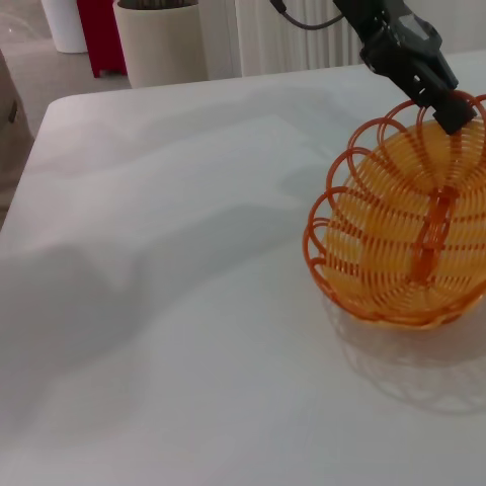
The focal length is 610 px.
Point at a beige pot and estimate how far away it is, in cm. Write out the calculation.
Location: (163, 34)
Edges: (122, 45), (201, 35)
Span in pixels = √((201 − 122)² + (45 − 35)²) = 80 px
Actual span ≈ 24.5 cm
Distance from the camera = focal length × actual span ÷ span in pixels = 610 × 24.5 ÷ 80 = 186.8 cm
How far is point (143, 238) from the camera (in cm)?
42.9
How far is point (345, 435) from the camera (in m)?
0.280
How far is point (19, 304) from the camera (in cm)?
37.2
